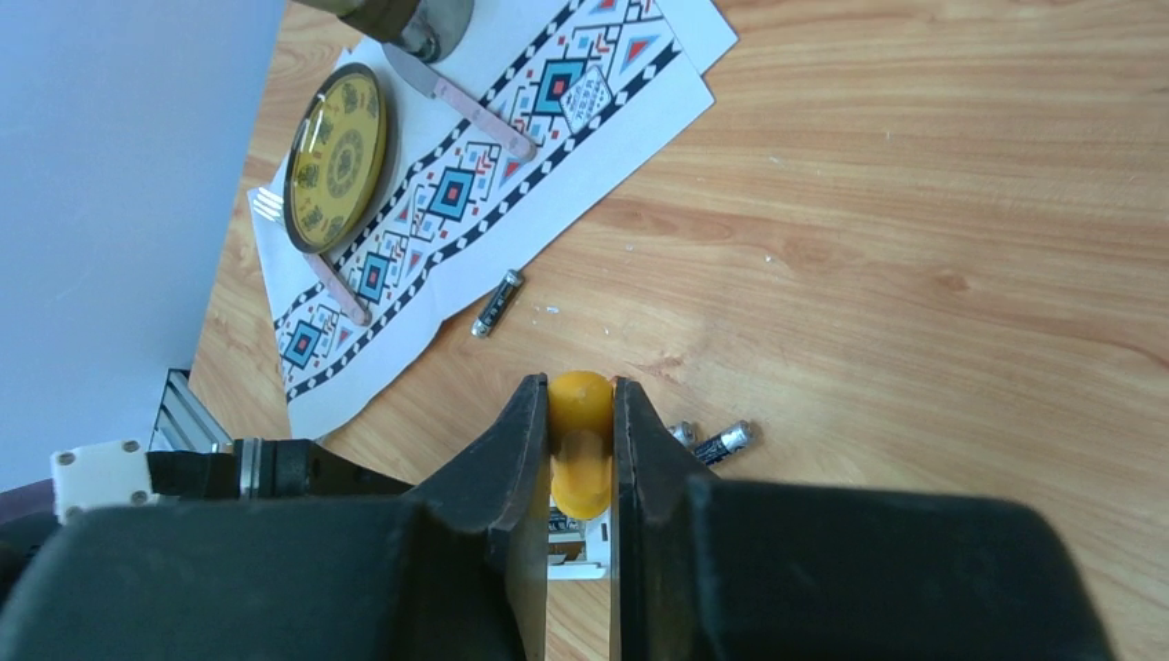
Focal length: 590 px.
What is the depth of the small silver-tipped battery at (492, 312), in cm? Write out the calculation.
True size ≈ 4.3 cm
Edge pixels: (477, 337), (518, 273)
Size in pixels = √((518 − 477)² + (337 − 273)²) = 76 px
Distance from the camera = focal length × true size ÷ size in pixels = 590 × 4.3 ÷ 76 = 33.4 cm
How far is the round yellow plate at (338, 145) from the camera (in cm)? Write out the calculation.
True size ≈ 14.9 cm
Edge pixels: (307, 252), (365, 65)
Size in pixels = √((365 − 307)² + (252 − 65)²) = 196 px
Distance from the camera = focal length × true size ÷ size in pixels = 590 × 14.9 ÷ 196 = 44.9 cm
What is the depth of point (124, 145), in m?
0.606
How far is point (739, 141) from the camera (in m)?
0.246
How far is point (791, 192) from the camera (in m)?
0.228
